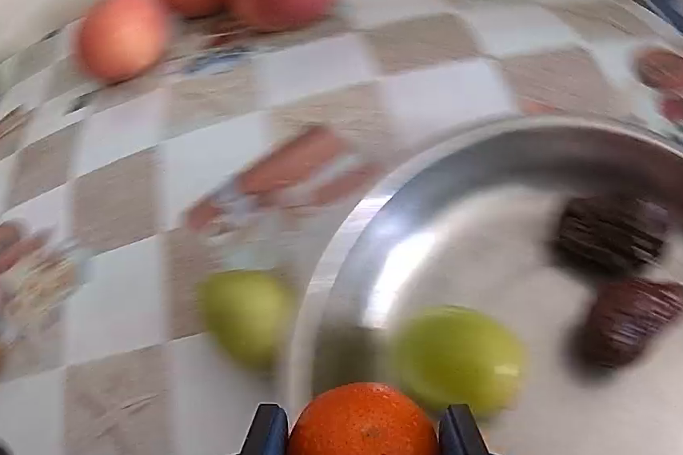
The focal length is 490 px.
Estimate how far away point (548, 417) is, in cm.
18.1
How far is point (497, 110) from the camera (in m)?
0.24
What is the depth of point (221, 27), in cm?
32.2
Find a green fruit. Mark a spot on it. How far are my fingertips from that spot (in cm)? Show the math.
Where the fingertips would meet: pixel (362, 427), depth ≈ 12.9 cm
Green fruit: pixel (451, 354), depth ≈ 16.5 cm
Forward = object depth - fingertip depth = 16.5 - 12.9 = 3.6 cm
Right of the fingertips ≈ 3.0 cm
Down from the fingertips ≈ -1.5 cm
Distance = sqrt(forward^2 + right^2 + down^2) = sqrt(3.6^2 + 3.0^2 + (-1.5)^2) = 4.9 cm
